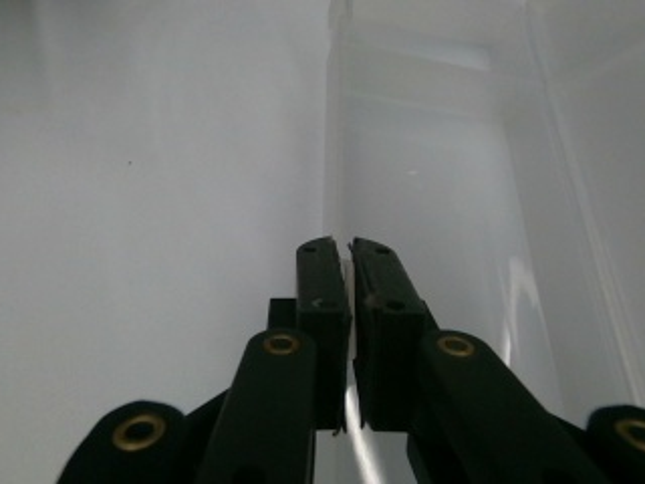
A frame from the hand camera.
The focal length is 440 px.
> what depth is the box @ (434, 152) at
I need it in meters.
~0.136 meters
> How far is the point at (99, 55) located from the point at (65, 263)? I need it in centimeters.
~9.5 centimeters
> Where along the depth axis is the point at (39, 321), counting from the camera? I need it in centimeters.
~12.6 centimeters
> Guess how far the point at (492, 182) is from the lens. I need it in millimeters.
~132 millimeters
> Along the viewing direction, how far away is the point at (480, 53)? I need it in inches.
~6.6 inches
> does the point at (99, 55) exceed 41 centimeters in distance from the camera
No
